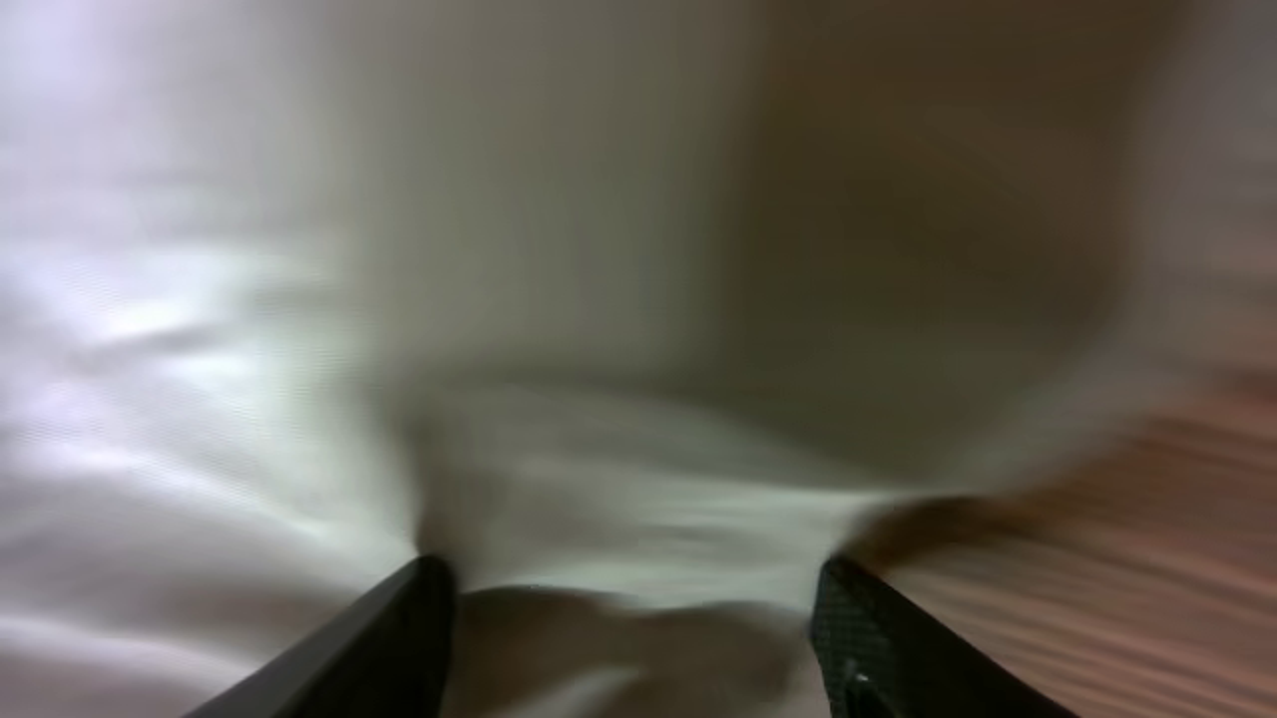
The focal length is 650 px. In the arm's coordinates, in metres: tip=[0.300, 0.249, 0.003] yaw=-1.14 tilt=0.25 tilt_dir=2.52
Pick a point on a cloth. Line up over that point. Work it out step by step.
Cloth: at (565, 290)
Where the gripper would land: (642, 552)
Offset right in the picture ≈ -0.012 m
Offset up in the picture ≈ 0.042 m
Picture right, in the arm's axes = (cos(yaw), sin(yaw)) = (cos(-1.14), sin(-1.14)) = (0.418, -0.909)
Picture up, in the arm's axes = (-sin(yaw), cos(yaw)) = (0.909, 0.418)
Move = offset right * picture right + offset up * picture up = -0.012 * (0.418, -0.909) + 0.042 * (0.909, 0.418) = (0.033, 0.028) m
Target = tip + move = (0.300, 0.249) + (0.033, 0.028) = (0.333, 0.277) m
Distance to move = sqrt(0.033^2 + 0.028^2) = 0.043 m
Already lined up (within 0.02 m)? 0.043 >= 0.02, so no
